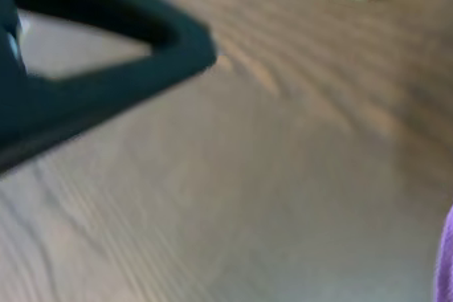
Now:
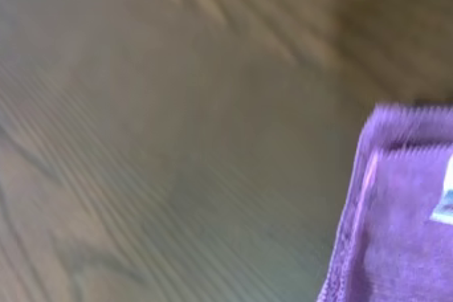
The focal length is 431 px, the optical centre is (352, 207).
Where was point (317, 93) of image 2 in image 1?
[381, 170]
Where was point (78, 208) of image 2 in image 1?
[124, 285]
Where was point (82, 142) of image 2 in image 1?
[130, 215]
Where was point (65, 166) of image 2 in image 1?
[113, 239]
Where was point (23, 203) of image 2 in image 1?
[70, 276]
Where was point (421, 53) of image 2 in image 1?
out of view
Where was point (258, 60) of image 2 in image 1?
[315, 132]
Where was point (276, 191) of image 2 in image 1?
[336, 280]
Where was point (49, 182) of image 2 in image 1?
[96, 255]
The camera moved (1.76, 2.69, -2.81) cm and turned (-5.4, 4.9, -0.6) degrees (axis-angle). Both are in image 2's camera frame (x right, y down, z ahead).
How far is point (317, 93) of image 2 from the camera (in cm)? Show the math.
In image 1: (381, 170)
Lens distortion: small
Without the rotation = (381, 170) rotated by (5.4, -4.9, 0.6) degrees = (345, 129)
Disparity in y = 129 - 93 = 36 px
Pixels from centre = 129 - 207 = -78 px
Depth = (focal length × move down - pixels from centre × move ahead) / disparity = (431 × 2.69 - (-78) × (-2.81)) / 36 = (1159.39 - 219.18) / 36 = 940.21 / 36 = 26.1 cm
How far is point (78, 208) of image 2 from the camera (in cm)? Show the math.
In image 1: (124, 285)
Lens distortion: small
Without the rotation = (124, 285) rotated by (5.4, -4.9, 0.6) degrees = (77, 244)
Disparity in y = 244 - 208 = 36 px
Pixels from centre = 244 - 207 = 37 px
Depth = (focal length × move down - pixels from centre × move ahead) / disparity = (431 × 2.69 - 37 × (-2.81)) / 36 = (1159.39 - (-103.97)) / 36 = 1263.36 / 36 = 35.1 cm
